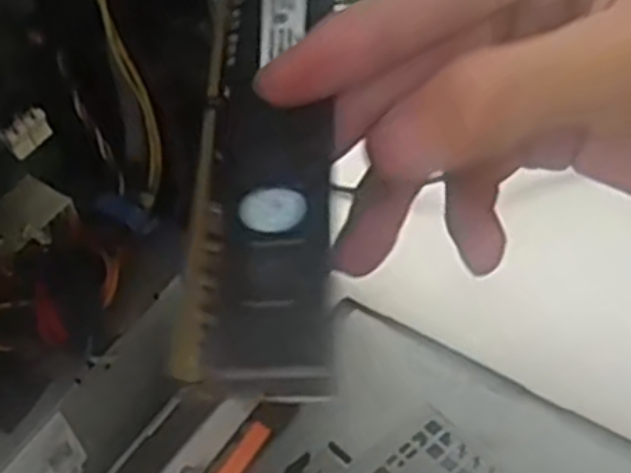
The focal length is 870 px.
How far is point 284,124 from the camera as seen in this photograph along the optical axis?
0.200 meters

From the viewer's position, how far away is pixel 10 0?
0.286 metres

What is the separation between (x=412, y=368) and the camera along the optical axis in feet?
1.189

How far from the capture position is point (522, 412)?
1.144 ft

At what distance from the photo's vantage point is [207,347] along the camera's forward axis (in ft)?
0.550

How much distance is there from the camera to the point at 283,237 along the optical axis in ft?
0.593

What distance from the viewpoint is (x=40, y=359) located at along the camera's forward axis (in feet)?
0.960

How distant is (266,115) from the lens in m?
0.202

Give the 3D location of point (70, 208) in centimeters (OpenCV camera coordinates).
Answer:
(-9.2, -1.0, 32.0)

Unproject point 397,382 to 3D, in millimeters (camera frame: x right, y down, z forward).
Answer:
(32, 61, 357)

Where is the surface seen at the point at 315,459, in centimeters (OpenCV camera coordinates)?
(-0.1, 8.6, 32.8)

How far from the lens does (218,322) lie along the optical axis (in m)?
0.171
